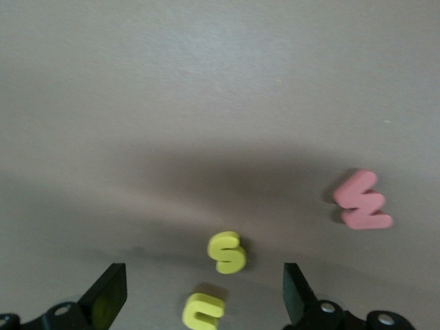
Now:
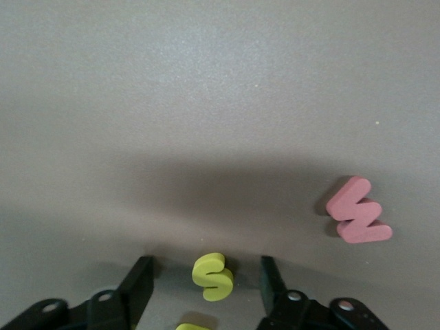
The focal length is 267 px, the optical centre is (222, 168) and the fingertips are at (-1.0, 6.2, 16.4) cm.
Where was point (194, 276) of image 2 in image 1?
[209, 250]
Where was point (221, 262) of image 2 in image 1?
[235, 240]
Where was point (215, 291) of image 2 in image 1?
[228, 265]
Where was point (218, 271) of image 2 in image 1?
[232, 248]
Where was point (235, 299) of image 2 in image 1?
[246, 274]
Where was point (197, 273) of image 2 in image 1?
[212, 248]
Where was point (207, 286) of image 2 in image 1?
[221, 260]
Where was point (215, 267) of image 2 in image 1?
[230, 243]
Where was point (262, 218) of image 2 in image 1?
[274, 203]
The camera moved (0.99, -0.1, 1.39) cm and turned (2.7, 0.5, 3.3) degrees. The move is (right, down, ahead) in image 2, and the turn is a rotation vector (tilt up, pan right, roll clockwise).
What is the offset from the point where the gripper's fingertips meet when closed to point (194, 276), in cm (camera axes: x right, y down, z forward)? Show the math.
Same point in image 1: (209, 250)
Lens distortion: small
Corrected for the turn = (209, 250) rotated by (-2.7, -0.5, -3.3) degrees = (212, 265)
Disparity in x = 212 - 194 = 18 px
Pixels from centre = 212 - 222 = -10 px
Depth = (focal length · move right - pixels from centre · move ahead) / disparity = (267 · 0.99 - (-10) · 1.39) / 18 = (264.33 - (-13.9)) / 18 = 278.23 / 18 = 15.5 cm
Right of the camera = (x - centre x) · depth / focal length = (194 - 222) · 15.5 / 267 = -1.6 cm
Down from the camera = (y - centre y) · depth / focal length = (276 - 168) · 15.5 / 267 = 6.3 cm
Offset = (right, down, depth) - fingertips = (-1.6, 6.3, 15.5) - (-1.0, 6.2, 16.4) = (-0.6, 0.1, -0.9) cm
Would the fingertips close on that exact spot? yes
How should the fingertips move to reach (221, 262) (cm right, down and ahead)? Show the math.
Same point in image 1: (235, 240)
Lens distortion: small
Corrected for the turn = (235, 240) rotated by (-2.7, -0.5, -3.3) degrees = (237, 253)
Disparity in x = 237 - 221 = 16 px
Pixels from centre = 237 - 222 = 15 px
Depth = (focal length · move right - pixels from centre · move ahead) / disparity = (267 · 0.99 - 15 · 1.39) / 16 = (264.33 - 20.85) / 16 = 243.48 / 16 = 15.2 cm
Right of the camera = (x - centre x) · depth / focal length = (221 - 222) · 15.2 / 267 = -0.1 cm
Down from the camera = (y - centre y) · depth / focal length = (262 - 168) · 15.2 / 267 = 5.4 cm
Offset = (right, down, depth) - fingertips = (-0.1, 5.4, 15.2) - (-1.0, 6.2, 16.4) = (0.9, -0.8, -1.2) cm
Would the fingertips close on that exact spot? yes
